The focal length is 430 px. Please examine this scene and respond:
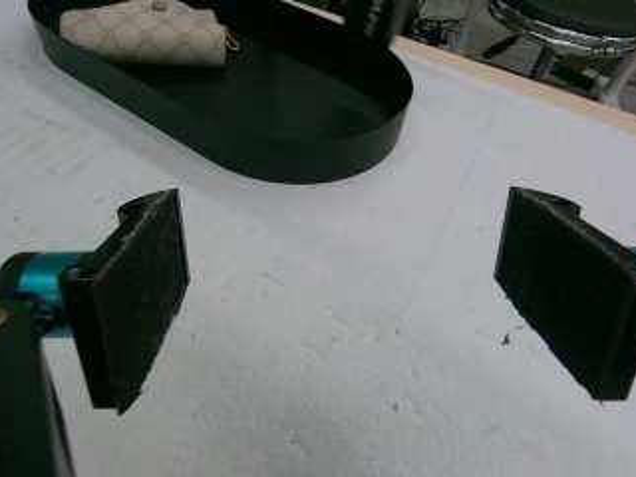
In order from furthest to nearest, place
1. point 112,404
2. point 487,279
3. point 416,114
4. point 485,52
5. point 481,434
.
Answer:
point 485,52
point 416,114
point 487,279
point 481,434
point 112,404

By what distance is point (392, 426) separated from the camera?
6.44 inches

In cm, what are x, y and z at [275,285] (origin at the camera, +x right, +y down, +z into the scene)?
(-2.0, 2.2, 19.9)

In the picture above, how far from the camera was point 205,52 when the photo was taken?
0.302 m

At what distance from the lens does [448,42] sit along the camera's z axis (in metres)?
1.847

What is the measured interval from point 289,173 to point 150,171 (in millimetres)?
78

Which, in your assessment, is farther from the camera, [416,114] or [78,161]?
[416,114]

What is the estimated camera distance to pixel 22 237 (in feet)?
0.655

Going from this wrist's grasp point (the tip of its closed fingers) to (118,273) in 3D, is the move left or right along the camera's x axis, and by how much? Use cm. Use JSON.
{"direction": "left", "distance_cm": 4.1}

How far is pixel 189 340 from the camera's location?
0.577 ft

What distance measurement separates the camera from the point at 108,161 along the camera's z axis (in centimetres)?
24.1

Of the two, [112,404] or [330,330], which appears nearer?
[112,404]

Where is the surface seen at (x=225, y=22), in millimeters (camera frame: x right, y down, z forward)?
(-79, -183, 363)

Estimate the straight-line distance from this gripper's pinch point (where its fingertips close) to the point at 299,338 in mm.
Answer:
80

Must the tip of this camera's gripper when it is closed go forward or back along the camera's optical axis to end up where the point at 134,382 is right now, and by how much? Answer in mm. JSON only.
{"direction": "back", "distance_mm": 33}

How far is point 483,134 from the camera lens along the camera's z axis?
0.303 metres

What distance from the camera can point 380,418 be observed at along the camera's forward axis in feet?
0.541

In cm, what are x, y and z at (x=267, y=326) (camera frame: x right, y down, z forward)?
(-2.2, 3.8, 18.5)

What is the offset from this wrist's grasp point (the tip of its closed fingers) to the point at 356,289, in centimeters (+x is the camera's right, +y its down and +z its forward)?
(1.2, 1.7, 9.1)

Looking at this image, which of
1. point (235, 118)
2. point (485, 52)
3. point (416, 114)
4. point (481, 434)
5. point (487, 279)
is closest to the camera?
point (481, 434)

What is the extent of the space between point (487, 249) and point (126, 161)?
0.673ft

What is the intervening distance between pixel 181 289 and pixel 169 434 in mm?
76

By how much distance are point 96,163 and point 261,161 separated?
93 millimetres

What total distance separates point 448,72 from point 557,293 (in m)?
0.313

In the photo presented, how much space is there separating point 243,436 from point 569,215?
12.7cm

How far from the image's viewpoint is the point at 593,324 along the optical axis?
8.1cm

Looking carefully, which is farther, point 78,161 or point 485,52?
point 485,52
